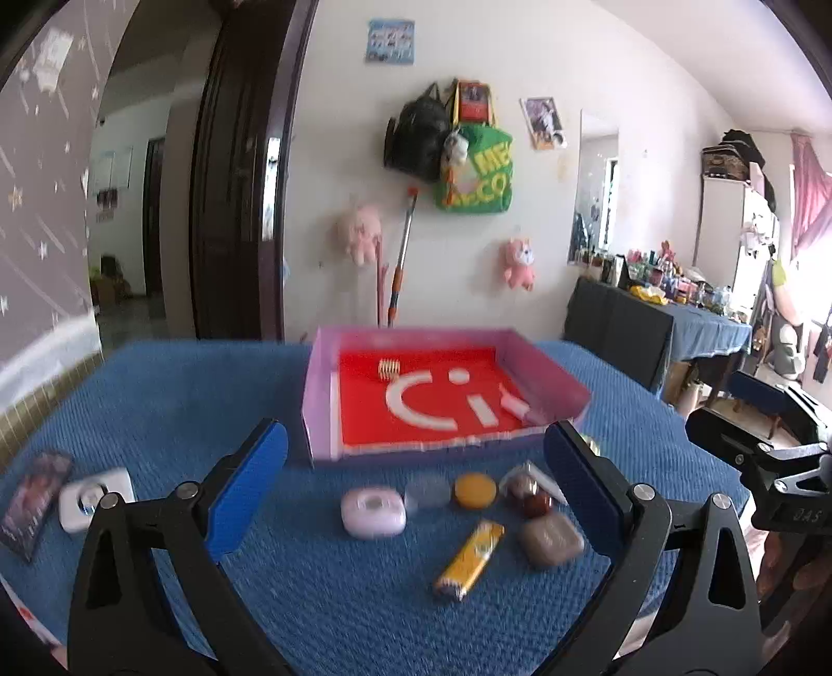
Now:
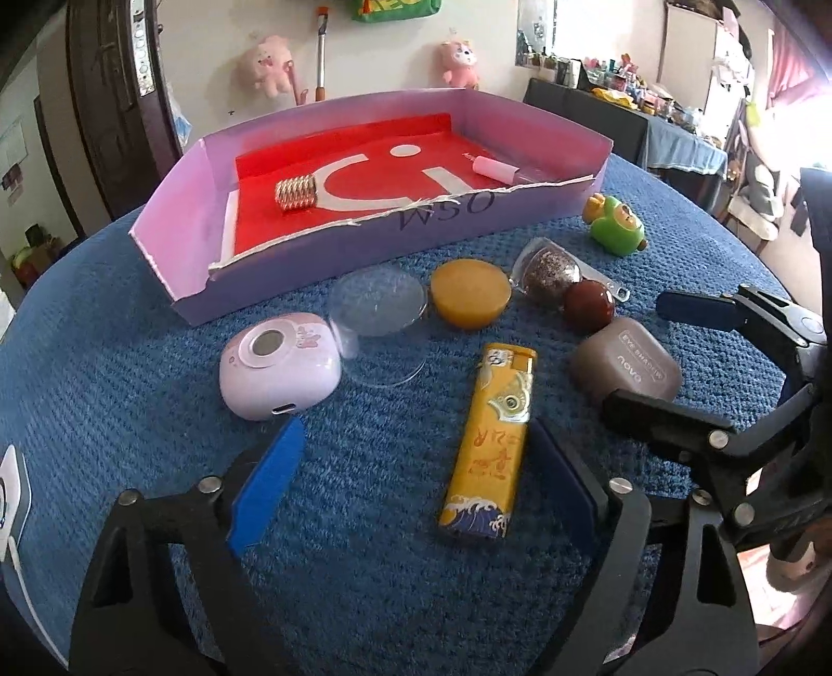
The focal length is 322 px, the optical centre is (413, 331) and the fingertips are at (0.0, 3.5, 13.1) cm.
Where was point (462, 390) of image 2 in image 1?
[461, 537]
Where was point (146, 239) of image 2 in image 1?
[307, 421]
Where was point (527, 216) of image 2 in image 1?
[524, 446]
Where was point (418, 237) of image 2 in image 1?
[454, 457]
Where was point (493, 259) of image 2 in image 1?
[493, 473]
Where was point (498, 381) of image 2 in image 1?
[480, 537]
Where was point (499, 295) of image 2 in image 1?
[489, 496]
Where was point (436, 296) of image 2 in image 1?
[456, 493]
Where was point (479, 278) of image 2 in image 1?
[480, 487]
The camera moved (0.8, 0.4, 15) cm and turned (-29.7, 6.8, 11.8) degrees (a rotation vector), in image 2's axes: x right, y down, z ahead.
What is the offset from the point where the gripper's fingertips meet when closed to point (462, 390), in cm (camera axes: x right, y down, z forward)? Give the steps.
Same point in image 1: (461, 537)
Lens distortion: too large to triangulate
Depth ≈ 12.8 cm
Right of the camera = (x − centre x) × depth ÷ focal length = (462 − 413) × 12.8 ÷ 322 = 1.9 cm
Down from the camera = (y − centre y) × depth ÷ focal length = (390 − 331) × 12.8 ÷ 322 = 2.3 cm
Offset = (right, down, depth) − fingertips = (1.9, 2.3, 12.8) − (0.0, 3.5, 13.1) = (1.9, -1.2, -0.3) cm
Between the fingers? maybe
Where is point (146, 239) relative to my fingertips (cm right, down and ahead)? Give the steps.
Same point in image 1: (307, 421)
Lens distortion: too large to triangulate
Depth ≈ 11.2 cm
Right of the camera ≈ -13.0 cm
Down from the camera ≈ -4.5 cm
Offset = (right, down, depth) − fingertips = (-13.0, -4.5, 11.2) − (0.0, 3.5, 13.1) = (-13.0, -8.0, -1.9) cm
Between the fingers? no
